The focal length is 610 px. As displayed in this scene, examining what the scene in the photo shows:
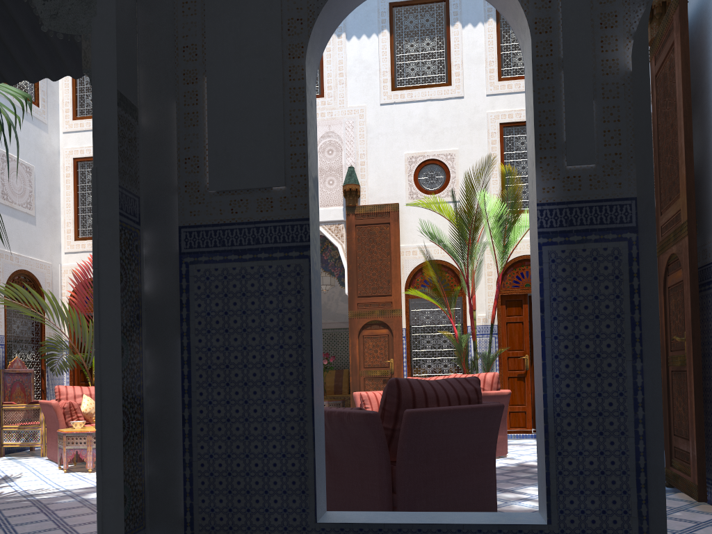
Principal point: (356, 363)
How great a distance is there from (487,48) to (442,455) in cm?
546

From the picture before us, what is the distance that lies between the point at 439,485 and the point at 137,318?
4.57 feet

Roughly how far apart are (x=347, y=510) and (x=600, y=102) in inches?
72.7

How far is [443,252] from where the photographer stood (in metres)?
6.47

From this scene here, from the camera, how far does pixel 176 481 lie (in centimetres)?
200

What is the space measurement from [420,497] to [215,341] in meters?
1.10

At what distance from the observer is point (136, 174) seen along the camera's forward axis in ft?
6.59

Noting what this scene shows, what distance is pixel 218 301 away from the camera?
198 centimetres

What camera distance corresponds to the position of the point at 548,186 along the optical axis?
1.84m

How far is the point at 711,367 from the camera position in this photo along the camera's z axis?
2980 millimetres

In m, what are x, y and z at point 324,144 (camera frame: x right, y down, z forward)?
(-0.35, -2.39, 6.68)

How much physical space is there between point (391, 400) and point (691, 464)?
5.18ft

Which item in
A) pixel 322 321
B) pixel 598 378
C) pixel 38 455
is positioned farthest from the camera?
pixel 322 321

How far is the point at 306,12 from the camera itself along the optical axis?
77.1 inches

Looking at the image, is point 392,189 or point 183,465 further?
point 392,189

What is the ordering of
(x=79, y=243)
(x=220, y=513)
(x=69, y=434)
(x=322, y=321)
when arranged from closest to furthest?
1. (x=220, y=513)
2. (x=69, y=434)
3. (x=79, y=243)
4. (x=322, y=321)

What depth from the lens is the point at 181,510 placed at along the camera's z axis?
2001mm

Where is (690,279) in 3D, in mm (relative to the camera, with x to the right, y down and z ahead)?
(1600, -402, 2911)

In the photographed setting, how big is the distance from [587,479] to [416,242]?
499 cm

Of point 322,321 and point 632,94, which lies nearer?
point 632,94

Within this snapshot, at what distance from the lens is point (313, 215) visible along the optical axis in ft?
6.05

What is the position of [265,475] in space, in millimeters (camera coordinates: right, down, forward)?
(-290, 358, 1948)

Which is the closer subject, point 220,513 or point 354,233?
point 220,513
